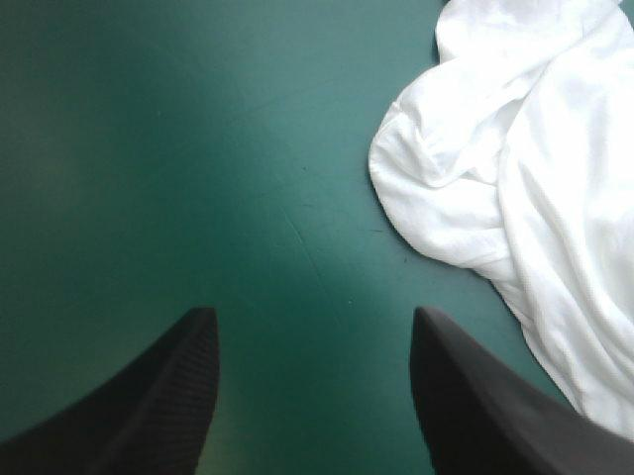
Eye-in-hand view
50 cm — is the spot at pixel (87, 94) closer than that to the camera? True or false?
true

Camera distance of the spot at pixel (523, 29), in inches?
approx. 11.8 in

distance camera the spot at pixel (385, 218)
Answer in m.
approx. 0.295 m

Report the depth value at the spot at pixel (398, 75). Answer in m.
approx. 0.305 m

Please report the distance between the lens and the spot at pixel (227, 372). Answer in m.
approx. 0.289 m

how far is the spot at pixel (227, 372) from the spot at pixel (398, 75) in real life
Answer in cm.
approx. 20.8 cm

